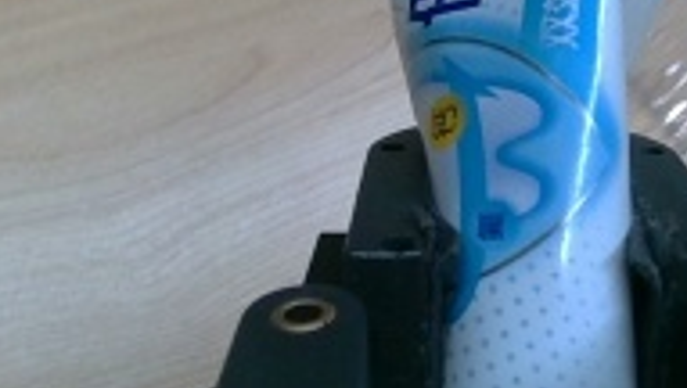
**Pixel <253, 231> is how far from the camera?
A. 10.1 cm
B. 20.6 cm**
B

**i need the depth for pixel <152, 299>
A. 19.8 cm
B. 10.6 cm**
A

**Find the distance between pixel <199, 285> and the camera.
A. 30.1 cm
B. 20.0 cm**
B

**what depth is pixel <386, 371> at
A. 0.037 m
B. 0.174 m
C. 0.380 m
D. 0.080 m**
D

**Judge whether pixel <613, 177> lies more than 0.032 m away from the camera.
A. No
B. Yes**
B

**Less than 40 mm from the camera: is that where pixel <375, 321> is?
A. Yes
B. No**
B

